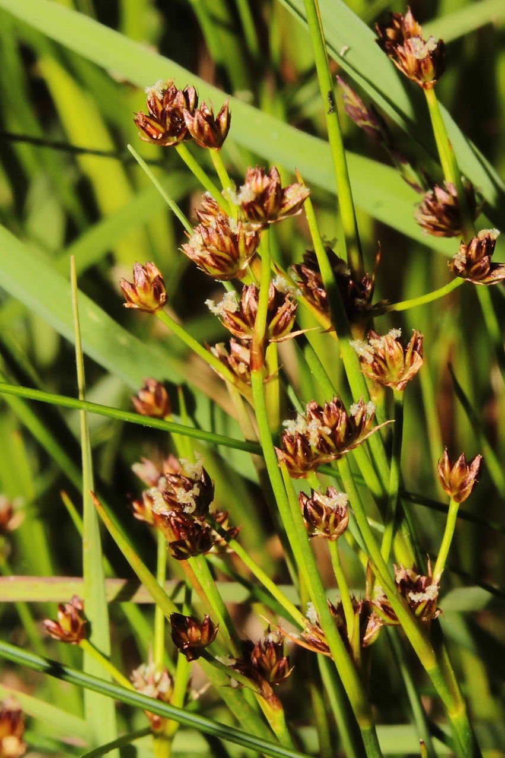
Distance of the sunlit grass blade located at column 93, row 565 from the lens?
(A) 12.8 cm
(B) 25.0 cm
A
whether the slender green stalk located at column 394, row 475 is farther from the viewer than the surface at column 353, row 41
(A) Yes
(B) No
B
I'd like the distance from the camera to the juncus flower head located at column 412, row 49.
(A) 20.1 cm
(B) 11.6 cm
B
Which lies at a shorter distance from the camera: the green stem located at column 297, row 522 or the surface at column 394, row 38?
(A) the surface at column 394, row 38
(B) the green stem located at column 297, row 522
B
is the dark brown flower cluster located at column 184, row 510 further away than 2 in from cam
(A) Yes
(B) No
A
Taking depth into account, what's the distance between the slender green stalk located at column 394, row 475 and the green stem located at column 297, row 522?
1.3 cm
